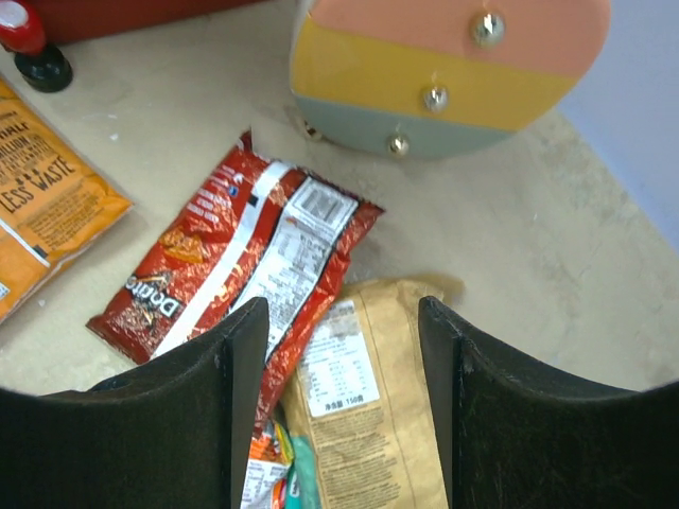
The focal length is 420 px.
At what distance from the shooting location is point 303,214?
363 millimetres

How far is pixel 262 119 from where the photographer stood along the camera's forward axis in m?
0.439

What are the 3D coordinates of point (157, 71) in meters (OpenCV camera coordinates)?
(-0.193, -0.193, 0.422)

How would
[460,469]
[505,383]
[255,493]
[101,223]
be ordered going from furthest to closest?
[101,223]
[255,493]
[460,469]
[505,383]

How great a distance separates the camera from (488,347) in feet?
0.316

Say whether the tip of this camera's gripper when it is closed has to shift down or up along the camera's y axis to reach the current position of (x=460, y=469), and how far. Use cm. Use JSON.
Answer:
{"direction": "down", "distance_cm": 3.3}

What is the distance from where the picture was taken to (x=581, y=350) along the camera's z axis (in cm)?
47.6

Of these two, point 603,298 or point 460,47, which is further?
point 603,298

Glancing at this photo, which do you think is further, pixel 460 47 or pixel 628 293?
pixel 628 293

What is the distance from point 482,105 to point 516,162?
7.36 inches

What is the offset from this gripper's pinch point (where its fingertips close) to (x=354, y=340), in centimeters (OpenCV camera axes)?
(0.8, 5.4, 21.3)

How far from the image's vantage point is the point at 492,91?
0.335 metres

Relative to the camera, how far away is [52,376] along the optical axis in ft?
1.121

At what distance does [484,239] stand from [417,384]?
19.6cm

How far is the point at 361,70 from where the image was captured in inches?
12.42

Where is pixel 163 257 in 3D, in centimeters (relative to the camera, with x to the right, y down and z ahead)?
(-16.2, -0.3, 36.7)

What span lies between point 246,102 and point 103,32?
0.150m

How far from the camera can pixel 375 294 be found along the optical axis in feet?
1.254

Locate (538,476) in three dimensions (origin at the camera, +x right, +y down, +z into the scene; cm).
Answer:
(2.9, 3.3, 6.2)

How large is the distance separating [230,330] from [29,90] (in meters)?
0.424

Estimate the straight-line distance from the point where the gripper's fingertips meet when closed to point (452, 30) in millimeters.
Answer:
223

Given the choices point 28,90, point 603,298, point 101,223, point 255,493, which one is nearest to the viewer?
point 255,493

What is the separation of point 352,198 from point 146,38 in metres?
0.280

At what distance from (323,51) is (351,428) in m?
0.294

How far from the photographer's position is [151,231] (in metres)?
0.386

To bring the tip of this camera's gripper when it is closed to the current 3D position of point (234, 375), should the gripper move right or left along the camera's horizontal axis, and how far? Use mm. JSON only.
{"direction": "left", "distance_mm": 26}

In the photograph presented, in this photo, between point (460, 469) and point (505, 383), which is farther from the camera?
point (460, 469)
